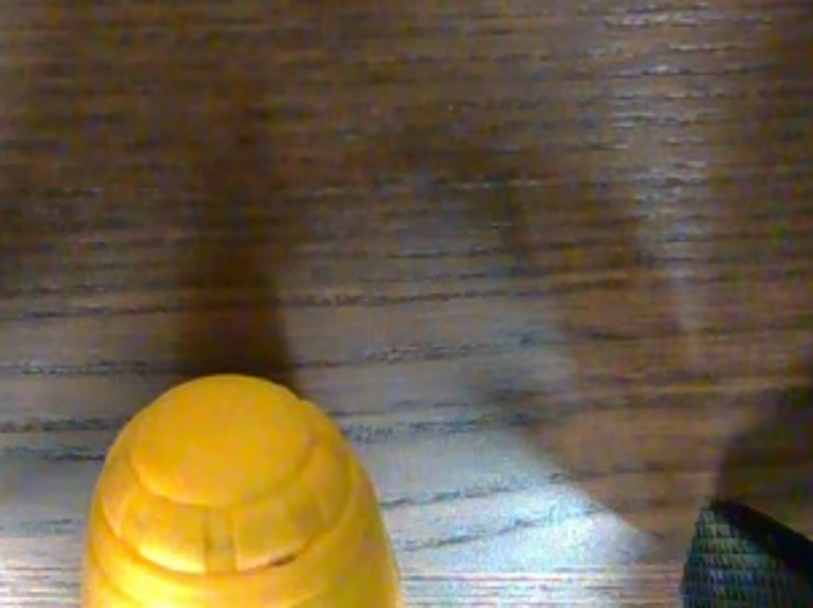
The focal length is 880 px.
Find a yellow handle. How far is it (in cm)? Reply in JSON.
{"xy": [232, 525], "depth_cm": 6.8}
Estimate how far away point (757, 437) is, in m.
0.097
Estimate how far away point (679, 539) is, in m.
0.102
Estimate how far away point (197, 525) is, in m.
0.068
